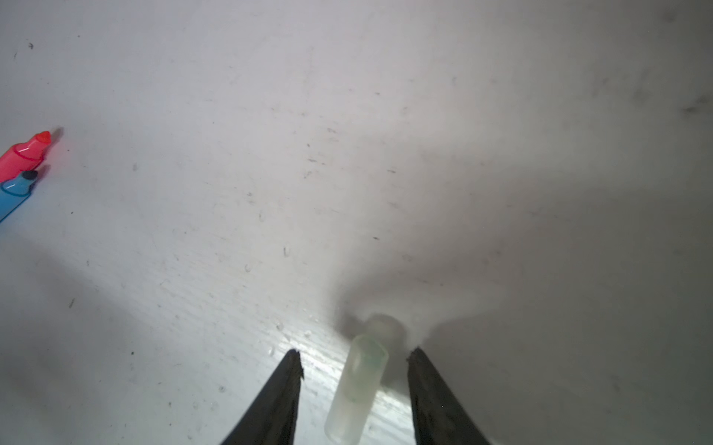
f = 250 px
From where the picture was taken, the spot at x=126, y=111 is about 15.6 cm away.
Seen from the camera, of the spot at x=572, y=295 and the spot at x=307, y=226 the further one is the spot at x=307, y=226.
The depth at the spot at x=256, y=425 is 6.1 cm.
The segment joining the spot at x=542, y=418 and the spot at x=586, y=256 has a length of 5.6 cm.
Relative to the camera, the spot at x=542, y=418 sits at a depth of 8.8 cm.
